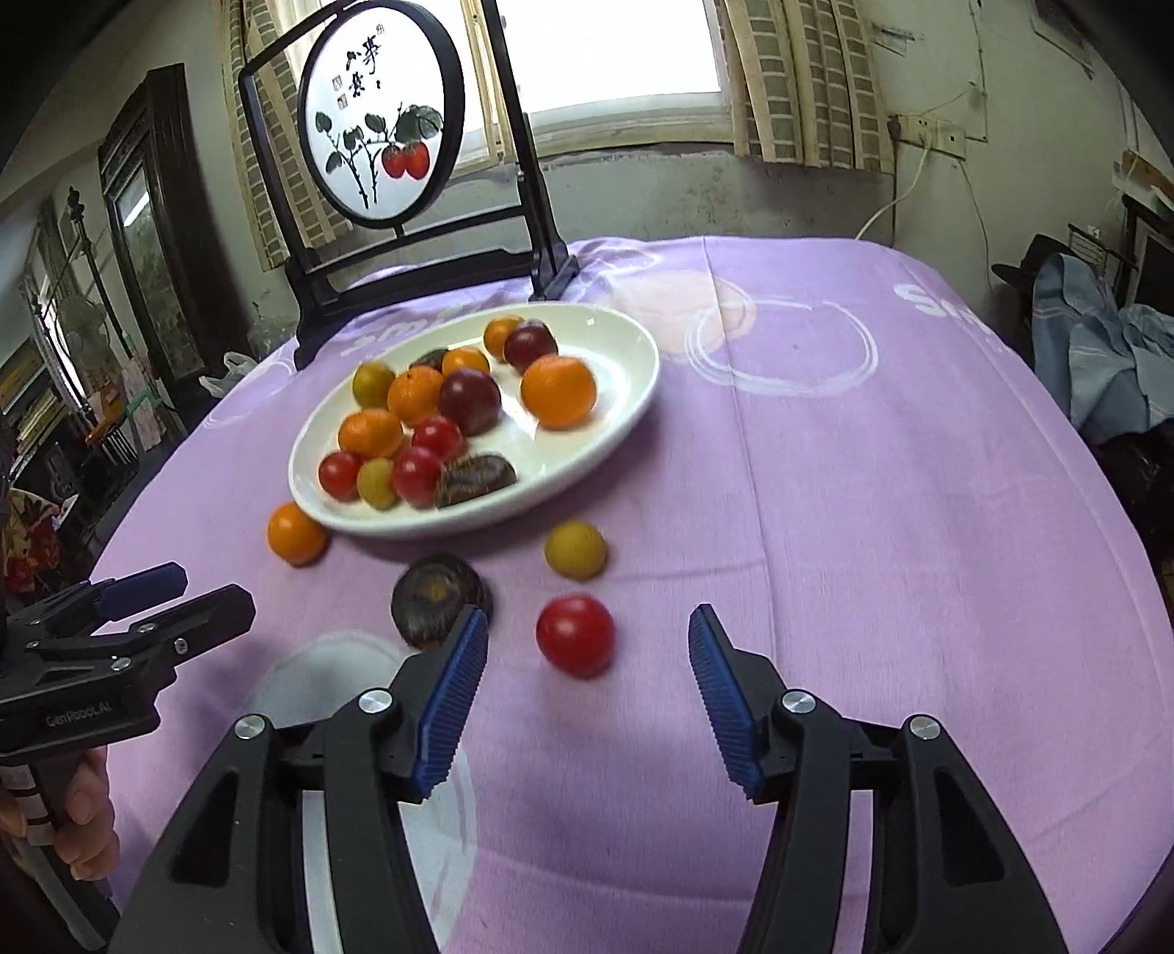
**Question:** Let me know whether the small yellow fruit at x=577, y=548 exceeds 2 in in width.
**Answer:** No.

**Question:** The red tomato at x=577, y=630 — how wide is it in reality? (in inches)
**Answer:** 1.1 in.

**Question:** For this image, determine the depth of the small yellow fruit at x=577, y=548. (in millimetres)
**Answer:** 190 mm.

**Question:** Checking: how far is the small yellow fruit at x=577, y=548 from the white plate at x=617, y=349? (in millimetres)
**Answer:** 171 mm.

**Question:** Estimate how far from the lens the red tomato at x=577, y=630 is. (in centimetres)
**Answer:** 15.6 cm.

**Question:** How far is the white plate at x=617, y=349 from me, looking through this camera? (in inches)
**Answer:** 11.9 in.

